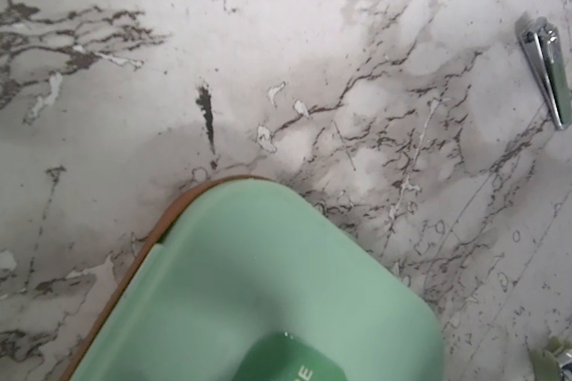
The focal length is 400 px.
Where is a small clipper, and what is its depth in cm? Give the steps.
Pixel: (537, 35)
Opposite edges: (532, 20), (571, 117)
Apparent size = sqrt((571 - 532)^2 + (117 - 20)^2) = 105 px
Real size: about 4.9 cm
Depth = focal length * real size / apparent size = 400 * 4.9 / 105 = 18.7 cm
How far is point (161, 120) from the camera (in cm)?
11.2
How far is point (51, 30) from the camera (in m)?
0.10
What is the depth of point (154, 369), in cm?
8.6
